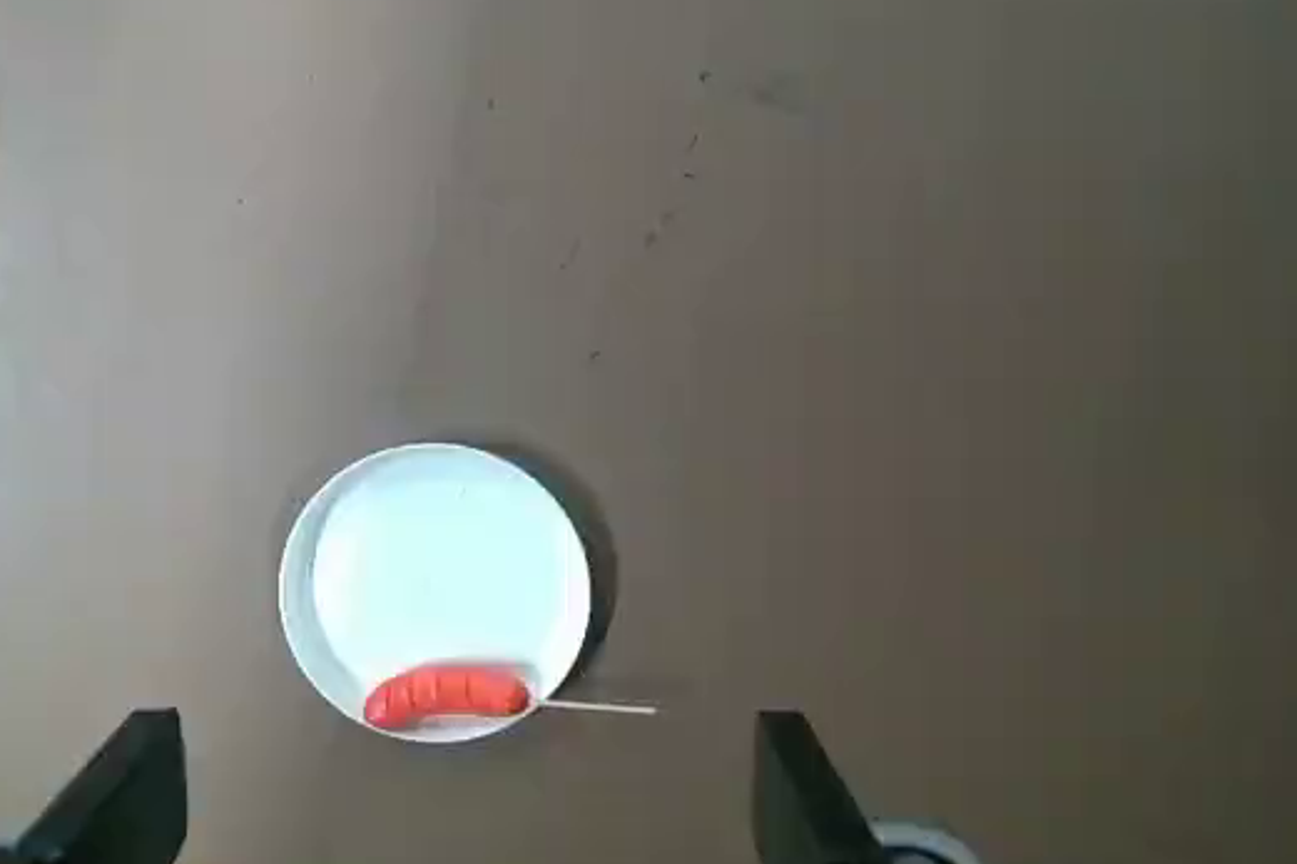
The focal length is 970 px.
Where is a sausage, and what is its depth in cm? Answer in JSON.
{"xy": [421, 690], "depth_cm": 56.8}
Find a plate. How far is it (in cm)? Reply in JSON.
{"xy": [434, 554], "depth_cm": 58.0}
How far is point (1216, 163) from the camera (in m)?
0.551
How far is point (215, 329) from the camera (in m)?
0.567
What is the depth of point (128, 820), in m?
0.118
